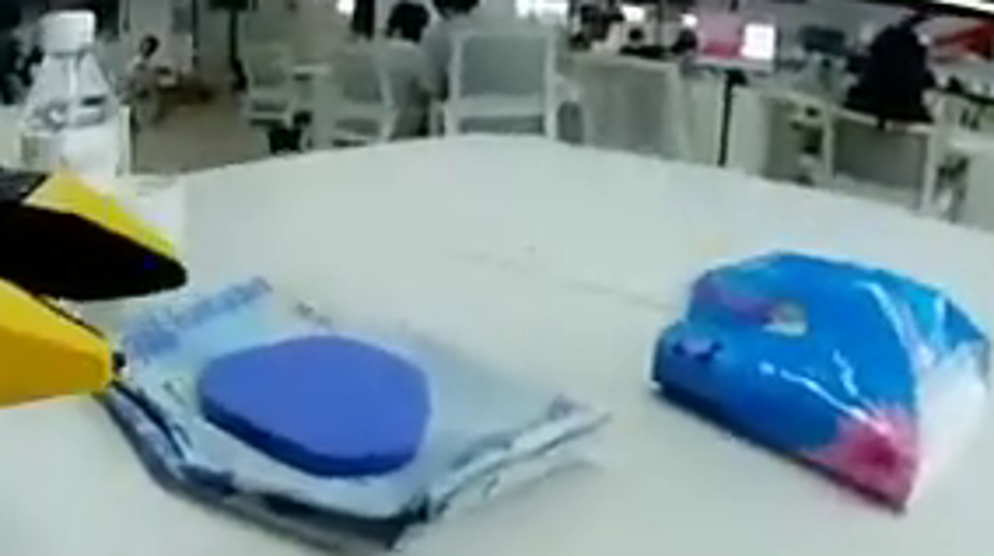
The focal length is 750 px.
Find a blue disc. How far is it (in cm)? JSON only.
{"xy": [330, 403], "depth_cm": 28.7}
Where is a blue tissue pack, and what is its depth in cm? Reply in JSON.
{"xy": [852, 368], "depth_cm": 26.9}
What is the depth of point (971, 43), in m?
3.904
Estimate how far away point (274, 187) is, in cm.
78.8
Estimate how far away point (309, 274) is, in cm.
49.5
